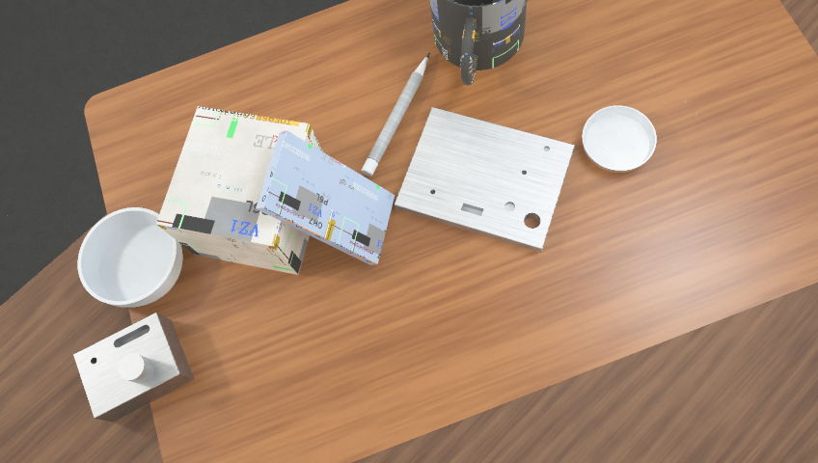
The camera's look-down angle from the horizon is 69 degrees.
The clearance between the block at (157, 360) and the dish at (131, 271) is 2 centimetres.
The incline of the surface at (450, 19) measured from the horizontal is 90 degrees.
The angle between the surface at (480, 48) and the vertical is 0 degrees.
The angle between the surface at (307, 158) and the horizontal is 53 degrees.
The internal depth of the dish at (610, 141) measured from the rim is 1 centimetre.
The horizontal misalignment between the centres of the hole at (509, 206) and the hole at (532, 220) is 2 centimetres.
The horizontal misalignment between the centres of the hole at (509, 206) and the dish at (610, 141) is 12 centimetres.
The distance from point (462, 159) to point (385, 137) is 7 centimetres.
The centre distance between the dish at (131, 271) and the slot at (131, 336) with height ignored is 7 centimetres.
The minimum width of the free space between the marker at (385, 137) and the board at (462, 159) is 2 centimetres.
